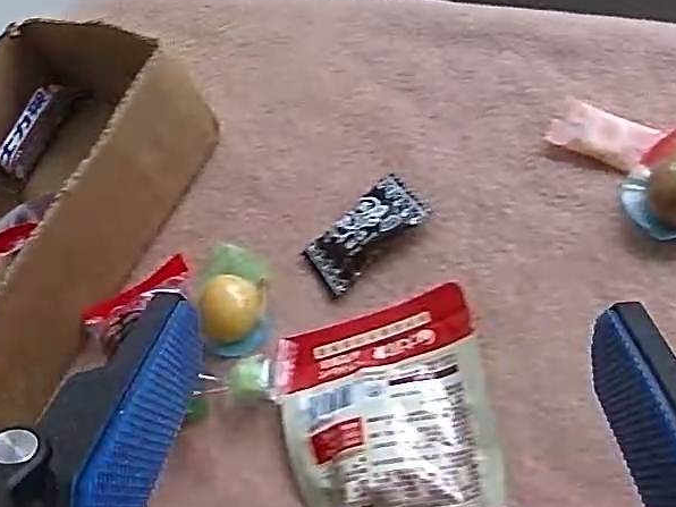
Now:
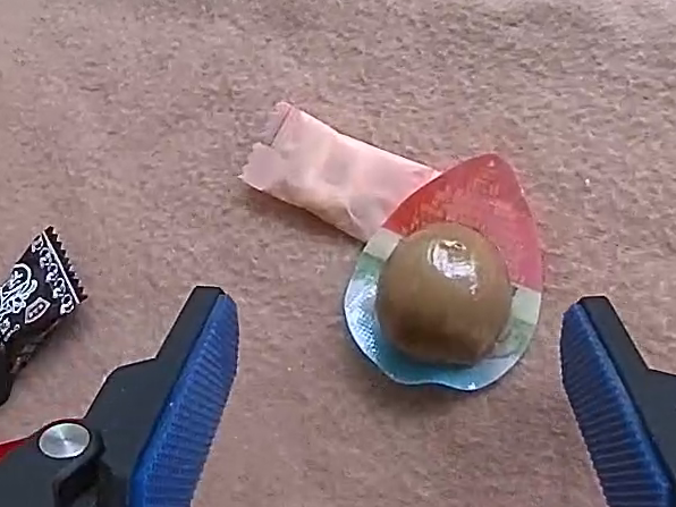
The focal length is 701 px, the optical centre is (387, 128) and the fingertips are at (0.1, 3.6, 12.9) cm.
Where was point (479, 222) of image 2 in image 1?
out of view
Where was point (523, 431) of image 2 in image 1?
out of view
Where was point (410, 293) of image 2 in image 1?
[669, 188]
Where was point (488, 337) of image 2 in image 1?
out of view
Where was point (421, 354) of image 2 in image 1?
out of view
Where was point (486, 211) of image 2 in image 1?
out of view
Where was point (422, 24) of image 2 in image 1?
[646, 57]
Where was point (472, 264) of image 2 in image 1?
out of view
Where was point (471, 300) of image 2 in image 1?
out of view
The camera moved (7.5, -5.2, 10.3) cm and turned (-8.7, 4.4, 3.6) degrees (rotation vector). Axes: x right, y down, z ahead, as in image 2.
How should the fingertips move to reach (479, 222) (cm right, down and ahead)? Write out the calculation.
In image 1: out of view, so can't triangulate
Depth by eye: about 13.6 cm
Right of the camera = (x - centre x) * depth / focal length = (479 - 387) * 13.6 / 701 = 1.8 cm
Down from the camera = (y - centre y) * depth / focal length = (222 - 128) * 13.6 / 701 = 1.8 cm
From the fingertips = (right, down, depth) - fingertips = (1.8, 1.8, 13.6) - (0.1, 3.6, 12.9) = (1.7, -1.8, 0.7) cm
Between the fingers? maybe
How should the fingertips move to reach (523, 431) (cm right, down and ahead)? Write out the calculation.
In image 1: out of view, so can't triangulate
Depth by eye: about 12.4 cm
Right of the camera: about 2.6 cm
Down from the camera: about 5.8 cm
From the fingertips = (right, down, depth) - fingertips = (2.6, 5.8, 12.4) - (0.1, 3.6, 12.9) = (2.5, 2.2, -0.5) cm
Between the fingers? no
